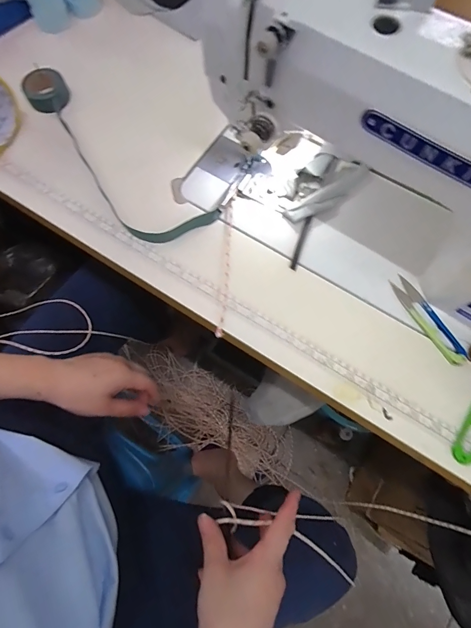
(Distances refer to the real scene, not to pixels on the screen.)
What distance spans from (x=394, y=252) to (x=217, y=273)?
0.229m

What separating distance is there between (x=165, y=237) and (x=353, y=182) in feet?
0.851

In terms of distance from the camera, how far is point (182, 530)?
512mm

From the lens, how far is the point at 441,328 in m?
0.404

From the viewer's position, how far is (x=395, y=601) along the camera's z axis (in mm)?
913

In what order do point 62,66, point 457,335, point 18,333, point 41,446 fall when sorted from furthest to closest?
point 18,333 → point 62,66 → point 457,335 → point 41,446

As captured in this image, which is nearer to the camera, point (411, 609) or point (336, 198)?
point (336, 198)

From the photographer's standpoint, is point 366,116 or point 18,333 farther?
point 18,333

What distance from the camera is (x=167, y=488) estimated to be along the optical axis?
0.681 metres

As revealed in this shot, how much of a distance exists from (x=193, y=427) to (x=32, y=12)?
3.114ft

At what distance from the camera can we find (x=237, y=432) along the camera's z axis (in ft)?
3.298

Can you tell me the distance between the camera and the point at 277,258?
1.397ft

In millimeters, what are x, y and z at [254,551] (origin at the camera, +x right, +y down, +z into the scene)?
(18, 232, 339)

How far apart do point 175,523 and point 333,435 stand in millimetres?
624

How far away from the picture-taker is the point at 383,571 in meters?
0.948

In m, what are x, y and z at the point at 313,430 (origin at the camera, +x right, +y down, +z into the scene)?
(0.233, 0.348, 1.041)

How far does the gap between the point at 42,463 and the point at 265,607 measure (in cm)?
25.3

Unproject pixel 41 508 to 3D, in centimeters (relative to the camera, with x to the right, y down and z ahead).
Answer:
(-17.6, 17.6, 31.5)

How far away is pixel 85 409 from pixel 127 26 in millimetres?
609

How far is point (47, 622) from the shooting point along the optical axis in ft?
0.802

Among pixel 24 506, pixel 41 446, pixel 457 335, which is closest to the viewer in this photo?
pixel 24 506

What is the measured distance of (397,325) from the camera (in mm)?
417

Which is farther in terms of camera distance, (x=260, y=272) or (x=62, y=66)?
(x=62, y=66)
